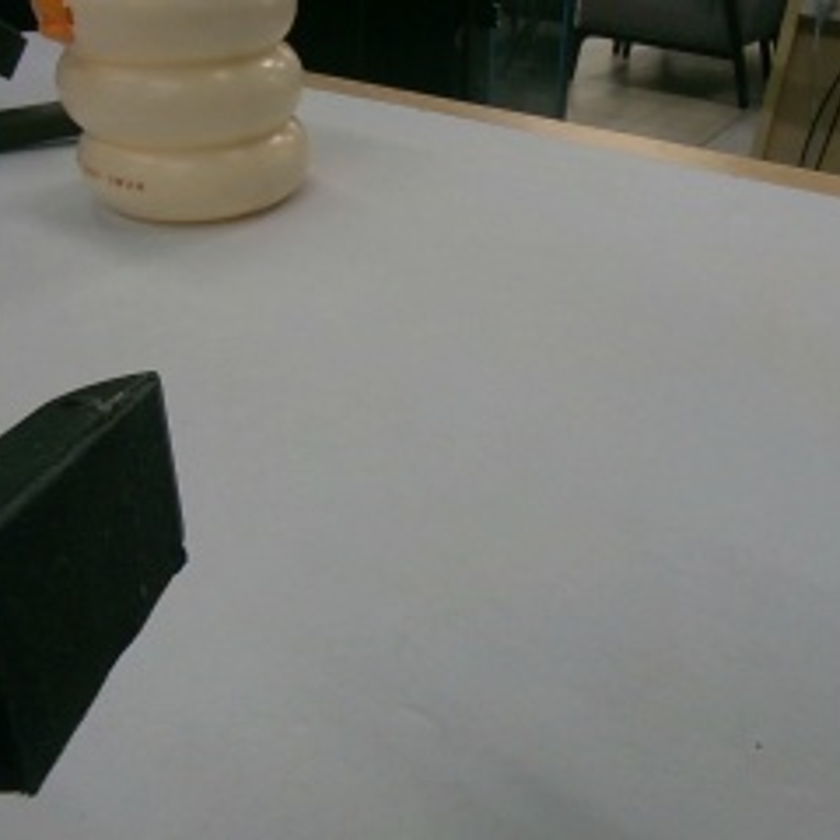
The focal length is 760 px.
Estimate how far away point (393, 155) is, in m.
0.413
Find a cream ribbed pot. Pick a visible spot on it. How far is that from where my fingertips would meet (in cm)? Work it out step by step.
Where the fingertips would meet: pixel (528, 463), depth ≈ 11.2 cm
Cream ribbed pot: pixel (183, 120), depth ≈ 30.4 cm
Ahead = object depth - fingertip depth = 30.4 - 11.2 = 19.2 cm
Right of the fingertips ≈ -12.3 cm
Down from the fingertips ≈ -12.6 cm
Total distance = √(ahead² + right² + down²) = √(19.2² + (-12.3)² + (-12.6)²) = 26.1 cm
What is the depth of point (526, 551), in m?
0.185
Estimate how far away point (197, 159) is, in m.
0.316
